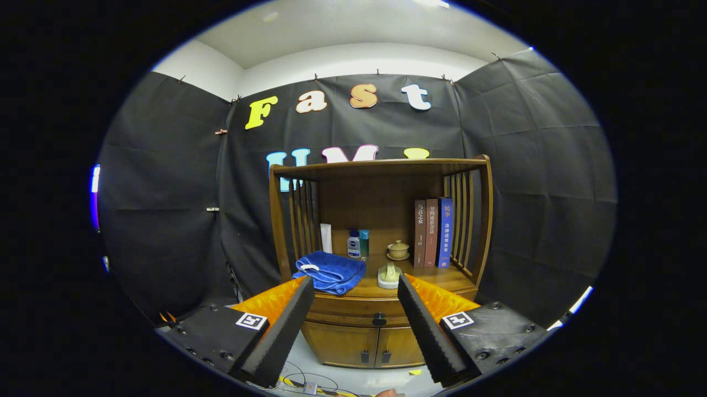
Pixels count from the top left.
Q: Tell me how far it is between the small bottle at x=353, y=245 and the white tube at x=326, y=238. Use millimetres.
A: 120 millimetres
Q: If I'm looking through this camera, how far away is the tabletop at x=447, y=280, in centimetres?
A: 46.1 centimetres
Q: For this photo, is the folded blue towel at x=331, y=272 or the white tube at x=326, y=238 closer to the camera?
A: The folded blue towel
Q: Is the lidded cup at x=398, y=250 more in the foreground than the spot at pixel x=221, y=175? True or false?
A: True
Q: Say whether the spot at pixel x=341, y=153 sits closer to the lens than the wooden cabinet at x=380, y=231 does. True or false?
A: False
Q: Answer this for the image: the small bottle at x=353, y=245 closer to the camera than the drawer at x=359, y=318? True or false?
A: False
